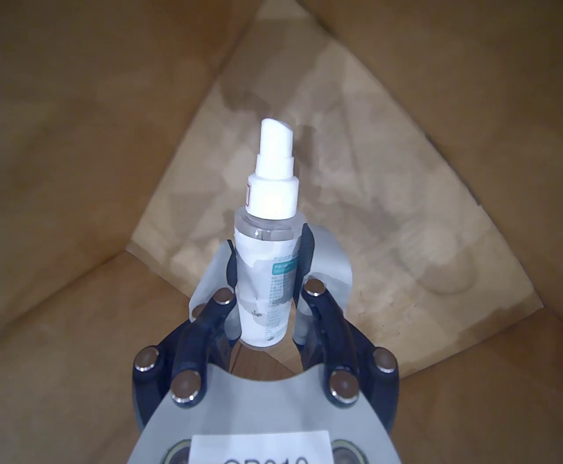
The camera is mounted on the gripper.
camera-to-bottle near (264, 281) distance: 10.7cm
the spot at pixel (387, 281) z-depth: 16.7cm
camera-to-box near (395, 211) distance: 14.3cm
